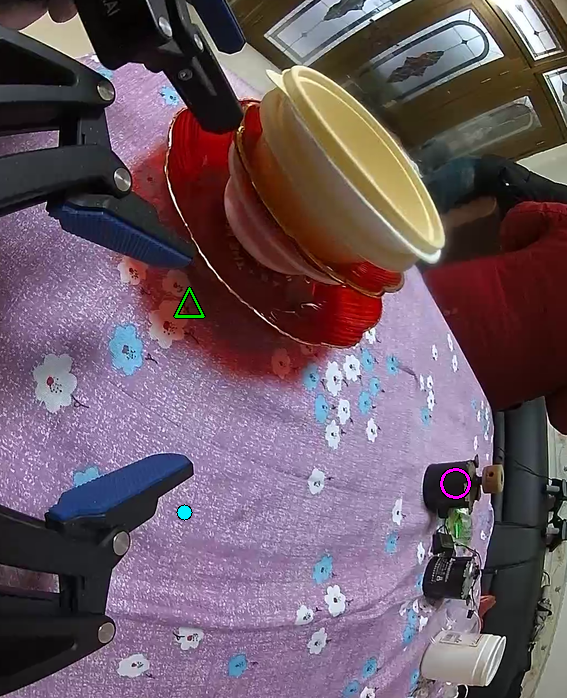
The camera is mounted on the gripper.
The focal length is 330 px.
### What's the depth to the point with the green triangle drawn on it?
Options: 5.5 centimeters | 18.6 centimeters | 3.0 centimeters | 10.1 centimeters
18.6 centimeters

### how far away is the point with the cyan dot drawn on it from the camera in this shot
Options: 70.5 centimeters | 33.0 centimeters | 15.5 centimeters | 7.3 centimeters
15.5 centimeters

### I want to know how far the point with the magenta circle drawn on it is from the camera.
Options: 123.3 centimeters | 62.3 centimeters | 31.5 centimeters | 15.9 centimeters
31.5 centimeters

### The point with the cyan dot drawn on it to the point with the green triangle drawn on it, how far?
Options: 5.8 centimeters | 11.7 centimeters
11.7 centimeters

